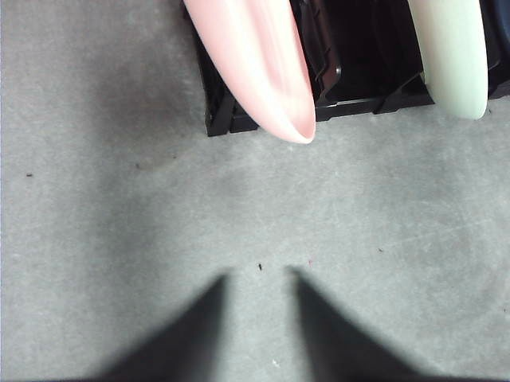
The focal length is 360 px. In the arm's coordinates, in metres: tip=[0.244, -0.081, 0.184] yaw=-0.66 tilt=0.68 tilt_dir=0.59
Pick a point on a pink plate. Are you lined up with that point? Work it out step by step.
Pink plate: at (255, 63)
Where the gripper would land if lowered straight down: (210, 288)
Offset right in the picture ≈ 0.000 m
Offset up in the picture ≈ 0.094 m
Picture right, in the arm's axes = (cos(yaw), sin(yaw)) = (cos(-0.66), sin(-0.66)) = (0.790, -0.613)
Picture up, in the arm's axes = (-sin(yaw), cos(yaw)) = (0.613, 0.790)
Move = offset right × picture right + offset up × picture up = 0.000 × (0.790, -0.613) + 0.094 × (0.613, 0.790) = (0.058, 0.074) m
Target = tip + move = (0.244, -0.081) + (0.058, 0.074) = (0.302, -0.007) m
Length of the move = √(0.058² + 0.074²) = 0.094 m
Lined up (within 0.02 m)? 0.094 ≥ 0.02, so no
